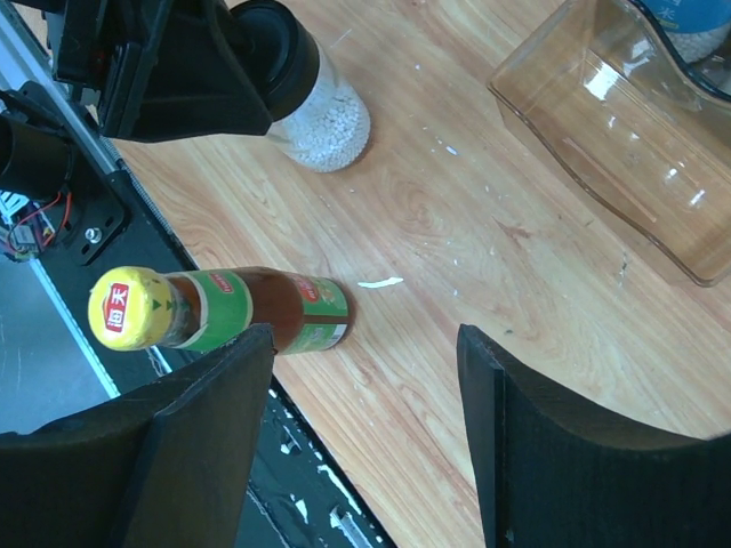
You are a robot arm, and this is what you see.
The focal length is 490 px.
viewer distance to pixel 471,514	32 cm
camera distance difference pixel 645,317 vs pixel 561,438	23 cm
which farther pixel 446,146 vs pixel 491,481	pixel 446,146
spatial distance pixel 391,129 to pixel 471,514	27 cm
